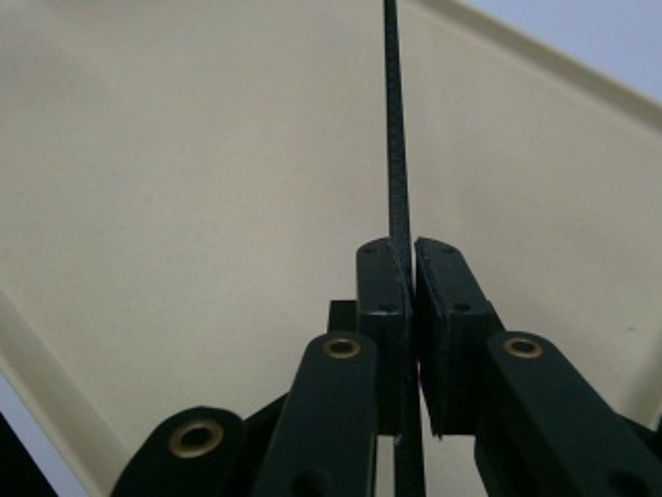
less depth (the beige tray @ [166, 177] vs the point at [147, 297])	the point at [147, 297]
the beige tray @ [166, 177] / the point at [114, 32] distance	0.115 meters
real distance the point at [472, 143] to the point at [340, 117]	0.064 meters
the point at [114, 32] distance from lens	0.256 meters
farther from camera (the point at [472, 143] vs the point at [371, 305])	the point at [472, 143]
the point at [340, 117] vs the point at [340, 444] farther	the point at [340, 117]
